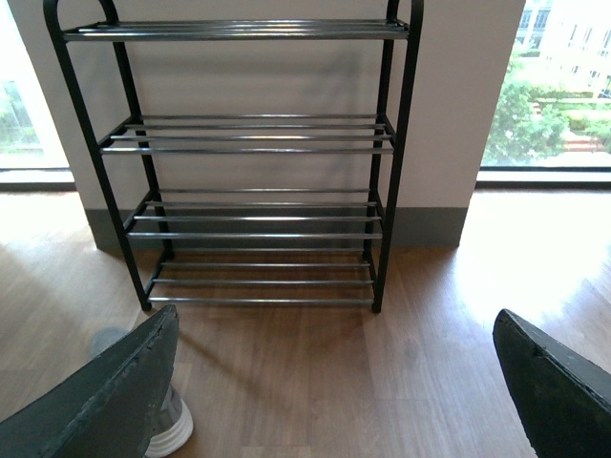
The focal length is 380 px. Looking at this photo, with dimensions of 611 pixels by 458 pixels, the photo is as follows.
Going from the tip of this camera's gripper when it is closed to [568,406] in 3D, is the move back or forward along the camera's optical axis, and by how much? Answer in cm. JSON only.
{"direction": "back", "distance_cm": 2.6}

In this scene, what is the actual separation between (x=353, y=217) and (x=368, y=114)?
10.24 inches

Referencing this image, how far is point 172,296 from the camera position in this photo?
822mm

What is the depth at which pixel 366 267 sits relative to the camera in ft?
2.975

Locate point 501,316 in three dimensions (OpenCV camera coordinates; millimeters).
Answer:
(51, 21, 98)

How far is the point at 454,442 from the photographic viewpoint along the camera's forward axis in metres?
0.570

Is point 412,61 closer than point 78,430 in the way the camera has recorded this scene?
No

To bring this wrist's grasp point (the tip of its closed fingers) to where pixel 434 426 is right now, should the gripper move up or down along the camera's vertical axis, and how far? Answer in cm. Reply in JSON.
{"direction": "down", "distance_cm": 28.1}

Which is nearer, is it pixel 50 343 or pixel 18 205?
pixel 50 343

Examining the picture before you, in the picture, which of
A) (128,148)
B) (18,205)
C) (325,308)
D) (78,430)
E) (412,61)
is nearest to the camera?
(78,430)

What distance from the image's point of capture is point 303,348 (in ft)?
2.349

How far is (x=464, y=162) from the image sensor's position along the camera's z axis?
857mm

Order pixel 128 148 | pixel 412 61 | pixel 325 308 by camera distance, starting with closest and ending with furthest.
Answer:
pixel 412 61, pixel 128 148, pixel 325 308

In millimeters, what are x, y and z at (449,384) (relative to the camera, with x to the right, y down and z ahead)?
(248, 261, 653)

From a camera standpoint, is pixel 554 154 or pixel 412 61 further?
pixel 554 154

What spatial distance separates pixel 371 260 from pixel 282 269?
21.1cm

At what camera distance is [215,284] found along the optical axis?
0.854 m

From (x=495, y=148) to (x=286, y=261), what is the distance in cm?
81.8

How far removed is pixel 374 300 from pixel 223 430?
1.214 ft

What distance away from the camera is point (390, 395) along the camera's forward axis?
63.7 cm

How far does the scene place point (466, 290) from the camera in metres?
0.847

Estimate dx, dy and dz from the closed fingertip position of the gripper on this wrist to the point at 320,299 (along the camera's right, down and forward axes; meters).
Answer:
(0.023, 0.119, 0.721)

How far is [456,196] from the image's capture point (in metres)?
0.912

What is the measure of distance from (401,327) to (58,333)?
26.71 inches

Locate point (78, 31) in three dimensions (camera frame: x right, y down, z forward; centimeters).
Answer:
(-28.6, -25.5, 47.5)

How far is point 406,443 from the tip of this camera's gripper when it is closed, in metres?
0.573

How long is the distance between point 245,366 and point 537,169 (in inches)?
46.03
